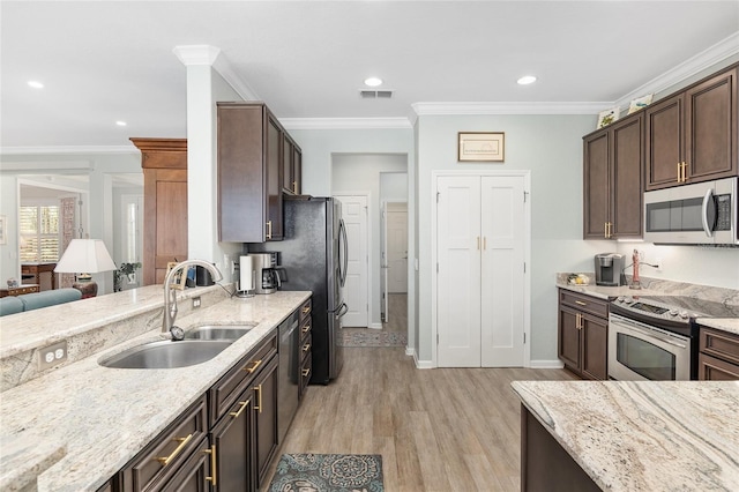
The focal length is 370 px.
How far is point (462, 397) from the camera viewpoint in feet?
10.3

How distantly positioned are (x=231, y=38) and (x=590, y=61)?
269 cm

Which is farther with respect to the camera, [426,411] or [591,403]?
[426,411]

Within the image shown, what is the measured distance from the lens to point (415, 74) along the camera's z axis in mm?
3072

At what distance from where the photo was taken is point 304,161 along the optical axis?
4211 millimetres

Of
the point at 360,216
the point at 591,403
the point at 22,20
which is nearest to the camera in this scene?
the point at 591,403

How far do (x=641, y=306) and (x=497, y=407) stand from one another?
1308 mm

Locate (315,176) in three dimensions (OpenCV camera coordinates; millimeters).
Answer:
(-619, -805, 4219)

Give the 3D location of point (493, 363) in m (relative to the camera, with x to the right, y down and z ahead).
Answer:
(1.30, 1.23, 3.83)

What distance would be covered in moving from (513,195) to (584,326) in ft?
4.66

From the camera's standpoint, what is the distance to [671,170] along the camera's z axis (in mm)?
2738

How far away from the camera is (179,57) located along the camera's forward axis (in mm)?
2682

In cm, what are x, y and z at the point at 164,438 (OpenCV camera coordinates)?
(-58, 54, 103)

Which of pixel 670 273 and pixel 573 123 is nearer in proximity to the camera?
pixel 670 273

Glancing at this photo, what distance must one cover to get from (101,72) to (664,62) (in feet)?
14.9

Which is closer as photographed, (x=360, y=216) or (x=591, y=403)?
(x=591, y=403)

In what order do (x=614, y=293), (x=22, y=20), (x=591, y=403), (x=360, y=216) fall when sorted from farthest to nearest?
(x=360, y=216), (x=614, y=293), (x=22, y=20), (x=591, y=403)

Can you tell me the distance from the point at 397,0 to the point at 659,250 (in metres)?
3.07

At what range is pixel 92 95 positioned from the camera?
3.54 meters

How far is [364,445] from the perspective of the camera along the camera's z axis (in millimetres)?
2418

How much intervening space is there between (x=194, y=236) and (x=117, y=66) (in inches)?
60.0

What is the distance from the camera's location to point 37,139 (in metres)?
5.00

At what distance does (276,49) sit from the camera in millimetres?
2641
